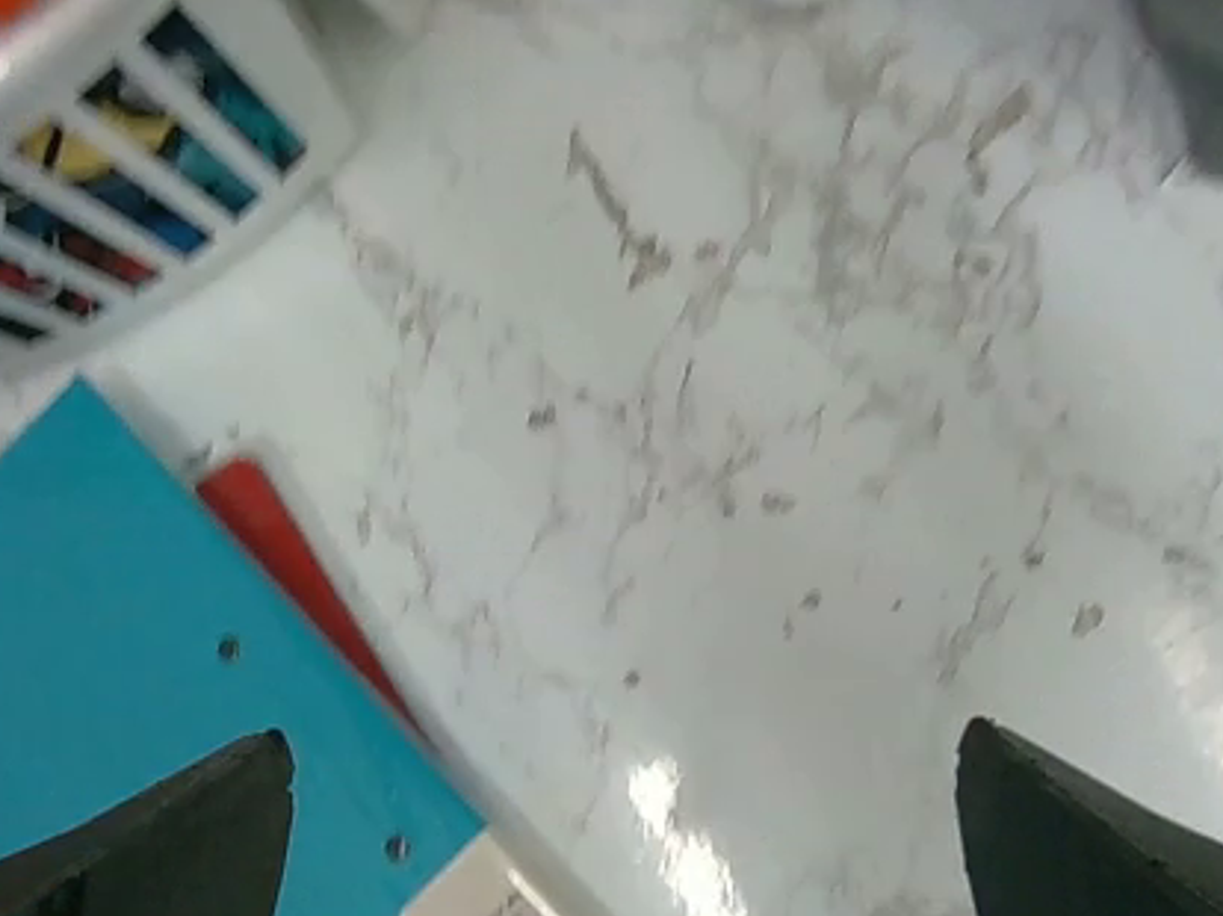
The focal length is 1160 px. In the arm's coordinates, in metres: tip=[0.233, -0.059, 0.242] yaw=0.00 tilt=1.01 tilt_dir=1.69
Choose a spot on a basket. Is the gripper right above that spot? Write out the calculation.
Basket: pixel (63, 178)
Where the gripper would land: (760, 748)
Gap right in the picture ≈ -0.183 m
Gap up in the picture ≈ 0.158 m
Picture right, in the arm's axes = (cos(yaw), sin(yaw)) = (cos(0.00), sin(0.00)) = (1.000, 0.000)
Picture up, in the arm's axes = (-sin(yaw), cos(yaw)) = (0.000, 1.000)
Move = gap right · picture right + gap up · picture up = -0.183 · (1.000, 0.000) + 0.158 · (0.000, 1.000) = (-0.183, 0.158) m
New position = tip + move = (0.233, -0.059) + (-0.183, 0.158) = (0.050, 0.099) m
Distance to move = √((-0.183)² + 0.158²) = 0.242 m
Lined up (within 0.02 m)? 0.242 ≥ 0.02, so no
